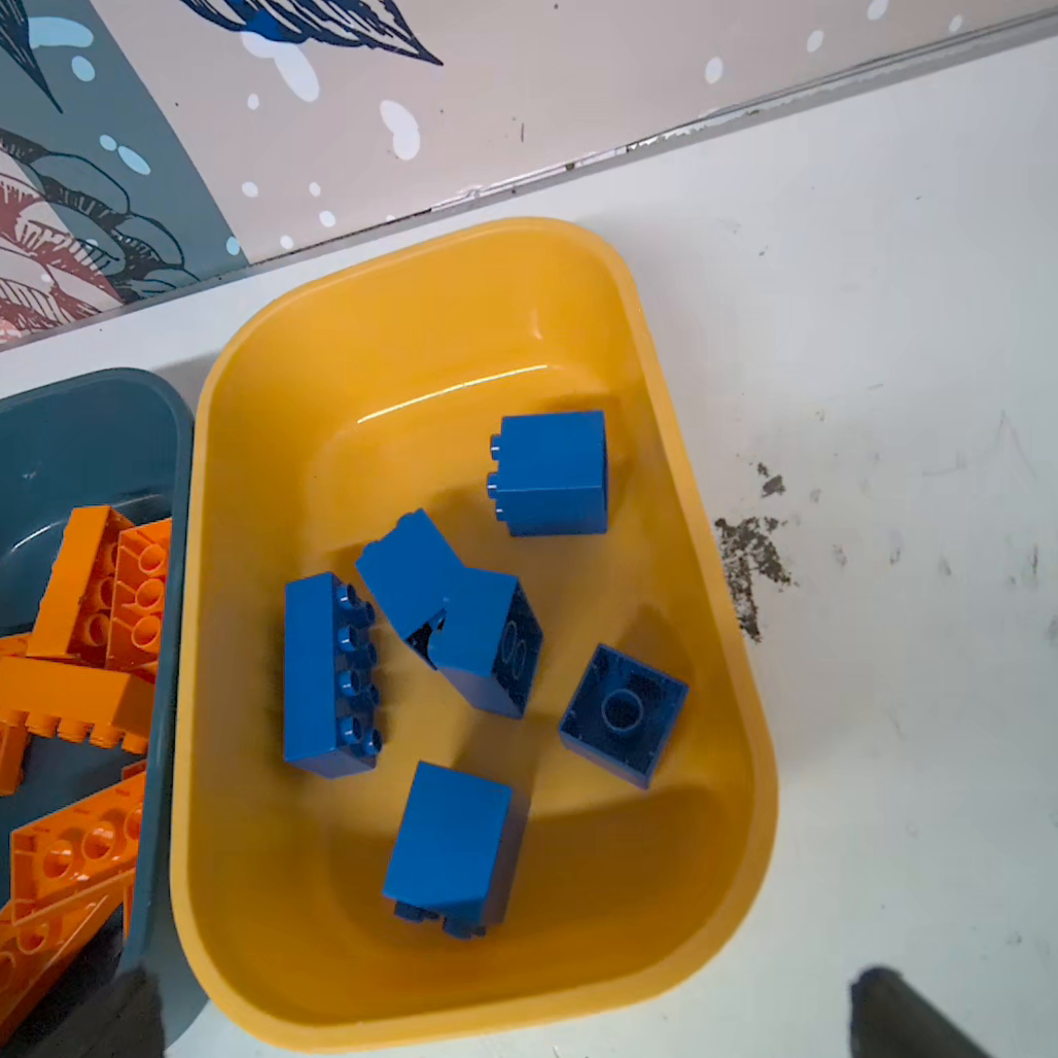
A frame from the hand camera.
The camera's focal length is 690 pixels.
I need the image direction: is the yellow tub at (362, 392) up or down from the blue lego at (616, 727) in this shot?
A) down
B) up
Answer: B)
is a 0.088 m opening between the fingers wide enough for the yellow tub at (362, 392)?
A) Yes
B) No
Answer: B)
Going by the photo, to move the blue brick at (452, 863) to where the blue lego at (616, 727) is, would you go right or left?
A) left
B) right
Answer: B)
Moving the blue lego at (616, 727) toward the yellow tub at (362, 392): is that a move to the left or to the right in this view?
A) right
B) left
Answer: B)
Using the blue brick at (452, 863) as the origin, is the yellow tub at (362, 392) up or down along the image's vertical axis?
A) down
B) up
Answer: B)
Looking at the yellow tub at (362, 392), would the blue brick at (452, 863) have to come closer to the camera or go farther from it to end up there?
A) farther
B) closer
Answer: A)
